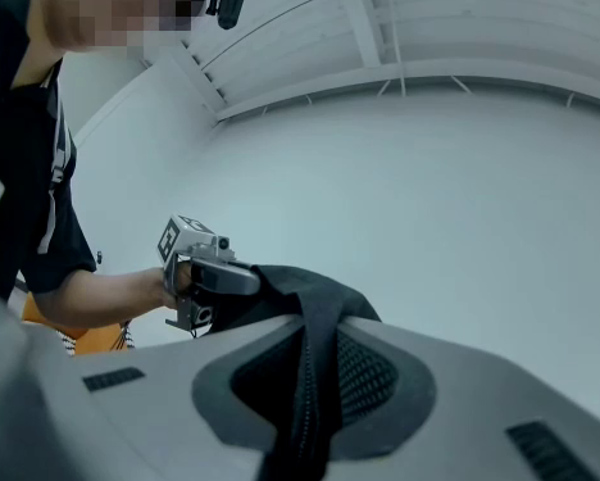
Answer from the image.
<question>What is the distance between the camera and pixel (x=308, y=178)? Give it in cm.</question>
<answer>Around 89.9 cm.</answer>
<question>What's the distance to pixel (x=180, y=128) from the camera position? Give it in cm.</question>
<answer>That's 179.0 cm.</answer>
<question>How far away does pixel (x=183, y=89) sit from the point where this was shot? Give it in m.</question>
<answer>Roughly 1.632 m.</answer>
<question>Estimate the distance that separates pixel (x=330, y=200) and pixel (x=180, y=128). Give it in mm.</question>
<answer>Straight line: 2090 mm.</answer>
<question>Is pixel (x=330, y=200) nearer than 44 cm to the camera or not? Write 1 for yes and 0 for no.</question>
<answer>0</answer>
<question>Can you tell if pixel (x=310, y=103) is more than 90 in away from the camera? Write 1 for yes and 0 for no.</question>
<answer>0</answer>
